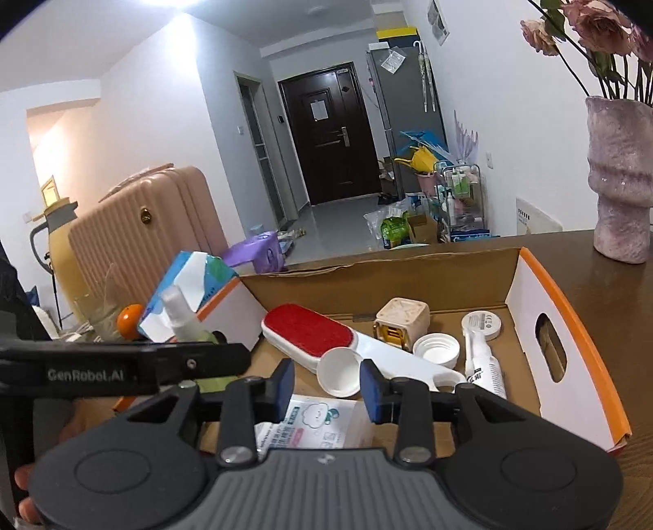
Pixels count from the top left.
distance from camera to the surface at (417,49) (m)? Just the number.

2.01

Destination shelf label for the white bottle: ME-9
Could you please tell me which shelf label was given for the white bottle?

The shelf label given for the white bottle is ME-9.

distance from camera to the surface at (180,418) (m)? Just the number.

0.07

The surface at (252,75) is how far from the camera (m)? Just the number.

3.08

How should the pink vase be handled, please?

Gently, keeping it upright.

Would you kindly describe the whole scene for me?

An open cardboard box with orange edging sits on a dark wooden table, holding a red and white brush-like item, small white containers and a white bottle. A pink vase of flowers stands to the right, and a pink suitcase is on the left. Behind them are white walls, a dark brown door and a tall grey fridge.

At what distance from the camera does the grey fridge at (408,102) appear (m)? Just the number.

2.31

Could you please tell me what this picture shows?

A black gripper is positioned in front of an open cardboard box of small items on a dark table, with a home interior behind it.

